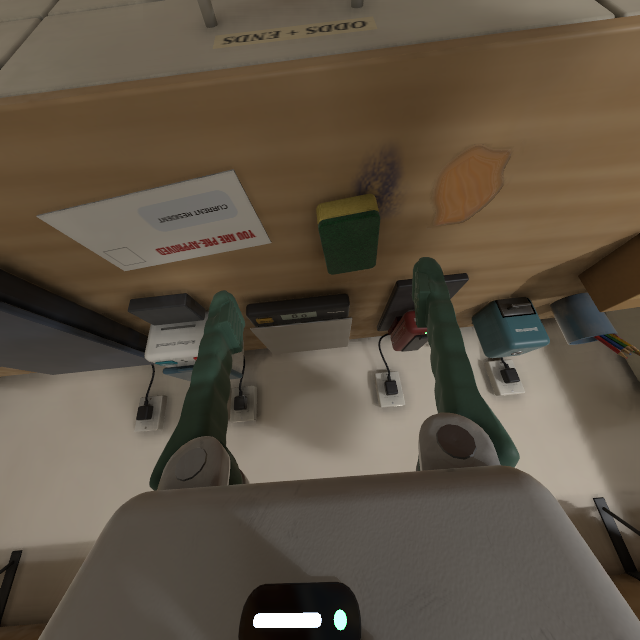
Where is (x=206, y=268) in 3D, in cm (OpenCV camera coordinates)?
(-16.2, -7.4, 34.3)

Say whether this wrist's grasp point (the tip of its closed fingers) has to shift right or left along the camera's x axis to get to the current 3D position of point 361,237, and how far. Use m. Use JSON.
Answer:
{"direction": "right", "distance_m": 0.044}

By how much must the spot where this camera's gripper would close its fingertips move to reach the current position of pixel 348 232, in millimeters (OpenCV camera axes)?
(29, -75, 82)

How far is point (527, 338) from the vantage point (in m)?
0.49

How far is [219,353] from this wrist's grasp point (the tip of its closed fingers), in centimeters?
8.2

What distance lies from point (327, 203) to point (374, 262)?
0.323 ft

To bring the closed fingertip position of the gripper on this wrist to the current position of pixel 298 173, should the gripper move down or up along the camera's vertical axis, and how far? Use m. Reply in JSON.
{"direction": "up", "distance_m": 0.119}

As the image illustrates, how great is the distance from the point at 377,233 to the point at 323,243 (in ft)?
0.20

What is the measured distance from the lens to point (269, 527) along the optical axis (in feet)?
0.16

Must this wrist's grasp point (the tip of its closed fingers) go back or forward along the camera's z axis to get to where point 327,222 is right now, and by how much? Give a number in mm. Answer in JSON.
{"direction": "forward", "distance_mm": 69}

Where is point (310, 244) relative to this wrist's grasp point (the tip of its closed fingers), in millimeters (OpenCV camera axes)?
(-15, -81, 141)

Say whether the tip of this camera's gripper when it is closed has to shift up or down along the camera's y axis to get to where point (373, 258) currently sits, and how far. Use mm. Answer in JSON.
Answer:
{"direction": "up", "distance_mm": 59}

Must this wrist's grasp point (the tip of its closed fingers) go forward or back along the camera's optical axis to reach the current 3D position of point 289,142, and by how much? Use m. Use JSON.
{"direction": "forward", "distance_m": 0.025}

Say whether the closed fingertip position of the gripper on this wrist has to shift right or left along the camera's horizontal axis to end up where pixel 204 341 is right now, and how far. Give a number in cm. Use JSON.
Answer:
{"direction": "left", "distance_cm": 6.5}

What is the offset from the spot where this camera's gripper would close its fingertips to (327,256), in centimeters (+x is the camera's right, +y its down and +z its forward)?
(0.7, -5.8, 11.7)

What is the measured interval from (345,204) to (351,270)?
9.3 cm

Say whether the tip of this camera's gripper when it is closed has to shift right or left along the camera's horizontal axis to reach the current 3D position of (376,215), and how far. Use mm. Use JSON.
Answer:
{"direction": "right", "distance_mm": 55}

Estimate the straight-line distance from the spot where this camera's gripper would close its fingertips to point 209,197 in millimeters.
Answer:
164

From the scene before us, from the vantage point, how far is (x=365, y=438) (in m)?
0.62

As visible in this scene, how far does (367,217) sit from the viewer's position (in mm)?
241
